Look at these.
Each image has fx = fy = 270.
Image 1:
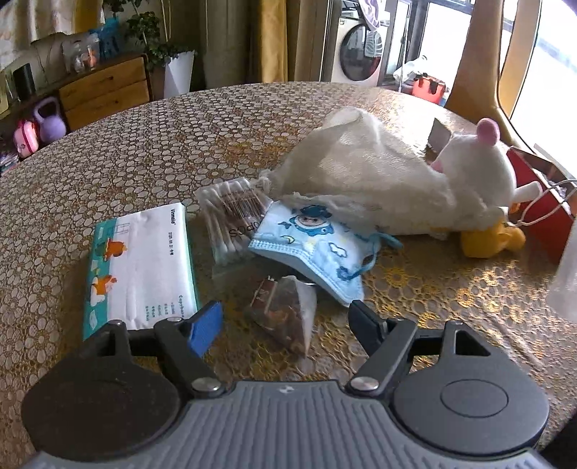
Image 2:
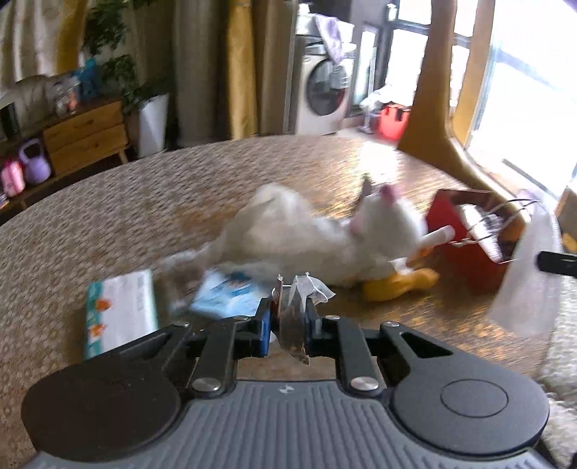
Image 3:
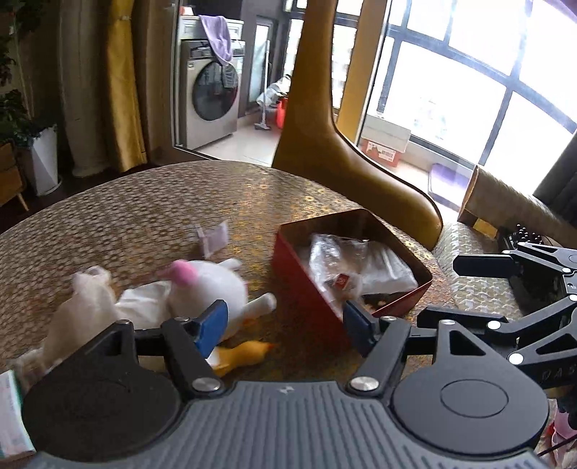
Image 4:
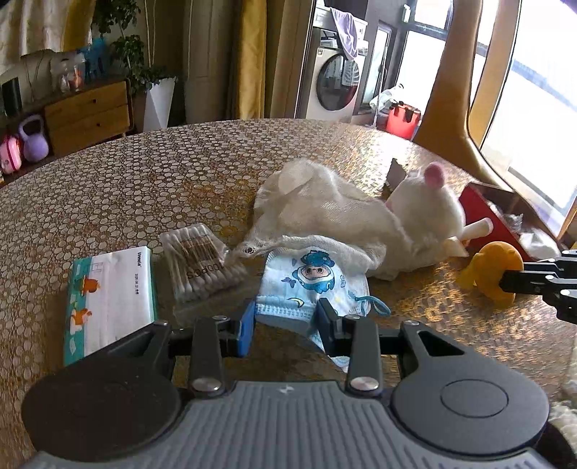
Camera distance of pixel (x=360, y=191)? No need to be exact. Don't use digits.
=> ten inches
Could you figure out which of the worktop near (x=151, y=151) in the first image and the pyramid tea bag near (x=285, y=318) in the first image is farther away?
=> the worktop
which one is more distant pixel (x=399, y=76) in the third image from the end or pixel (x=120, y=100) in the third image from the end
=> pixel (x=399, y=76) in the third image from the end
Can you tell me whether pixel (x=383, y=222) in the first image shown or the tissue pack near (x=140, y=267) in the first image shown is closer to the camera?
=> the tissue pack near (x=140, y=267) in the first image shown
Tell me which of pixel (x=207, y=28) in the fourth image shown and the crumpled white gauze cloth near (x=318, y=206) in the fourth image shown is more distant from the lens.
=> pixel (x=207, y=28) in the fourth image shown
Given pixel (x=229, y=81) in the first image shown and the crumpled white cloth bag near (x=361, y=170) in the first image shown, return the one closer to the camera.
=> the crumpled white cloth bag near (x=361, y=170) in the first image shown
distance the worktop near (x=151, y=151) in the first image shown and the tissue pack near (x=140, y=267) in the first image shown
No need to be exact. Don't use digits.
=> eight inches
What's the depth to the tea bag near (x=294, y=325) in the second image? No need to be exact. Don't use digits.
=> four inches
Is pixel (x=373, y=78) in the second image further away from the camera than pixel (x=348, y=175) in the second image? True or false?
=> true
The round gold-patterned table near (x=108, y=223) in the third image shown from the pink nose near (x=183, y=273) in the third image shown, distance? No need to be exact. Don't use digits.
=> eleven inches
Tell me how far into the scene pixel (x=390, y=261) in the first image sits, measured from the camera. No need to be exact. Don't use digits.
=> eight inches
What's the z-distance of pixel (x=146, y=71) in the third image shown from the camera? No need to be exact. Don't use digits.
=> forty-three inches
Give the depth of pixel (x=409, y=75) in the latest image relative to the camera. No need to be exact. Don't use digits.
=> eighty-three inches
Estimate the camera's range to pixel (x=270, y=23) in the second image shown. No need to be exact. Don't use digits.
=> forty-five inches
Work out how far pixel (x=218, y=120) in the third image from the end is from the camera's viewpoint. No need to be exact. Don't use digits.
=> sixty-one inches
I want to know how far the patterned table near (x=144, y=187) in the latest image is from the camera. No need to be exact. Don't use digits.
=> thirteen inches
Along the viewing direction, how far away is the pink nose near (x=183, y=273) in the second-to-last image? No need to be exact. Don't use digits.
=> nine inches
